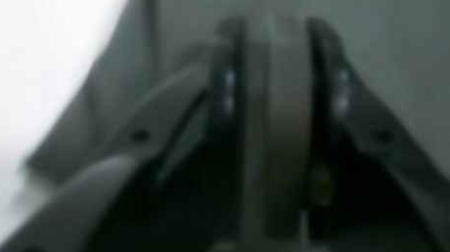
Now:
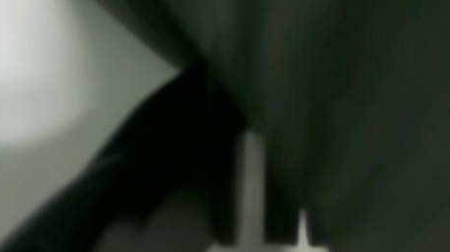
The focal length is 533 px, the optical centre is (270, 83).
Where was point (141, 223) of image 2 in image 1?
on the gripper
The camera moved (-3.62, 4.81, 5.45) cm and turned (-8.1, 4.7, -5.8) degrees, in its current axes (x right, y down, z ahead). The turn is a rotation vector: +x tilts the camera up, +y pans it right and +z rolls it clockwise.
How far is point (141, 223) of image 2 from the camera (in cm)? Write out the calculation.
In image 1: it moves with the camera, so can't triangulate
Depth ≈ 7.2 cm
